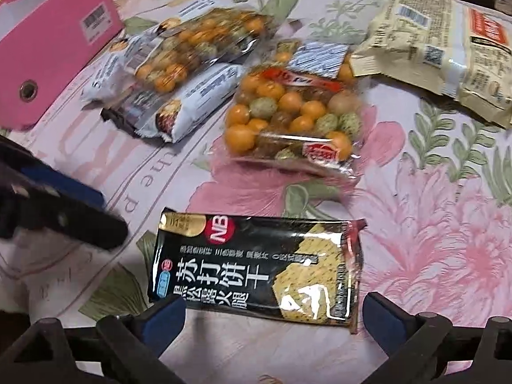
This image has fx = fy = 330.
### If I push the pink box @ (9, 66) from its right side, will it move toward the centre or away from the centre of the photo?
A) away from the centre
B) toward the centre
A

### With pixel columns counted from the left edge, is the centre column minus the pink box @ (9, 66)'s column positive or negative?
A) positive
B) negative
A

